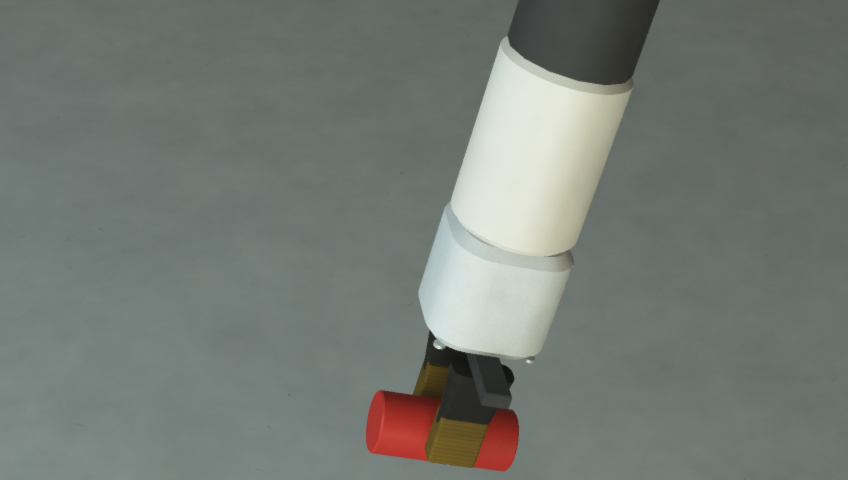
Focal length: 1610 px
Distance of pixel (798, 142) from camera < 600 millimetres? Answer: no
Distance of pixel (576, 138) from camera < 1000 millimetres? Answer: yes
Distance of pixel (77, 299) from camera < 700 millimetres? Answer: no
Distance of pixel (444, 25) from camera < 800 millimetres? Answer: no
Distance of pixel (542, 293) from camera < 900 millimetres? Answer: yes
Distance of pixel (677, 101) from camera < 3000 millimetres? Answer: yes
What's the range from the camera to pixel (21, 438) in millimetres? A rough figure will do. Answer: 992 millimetres
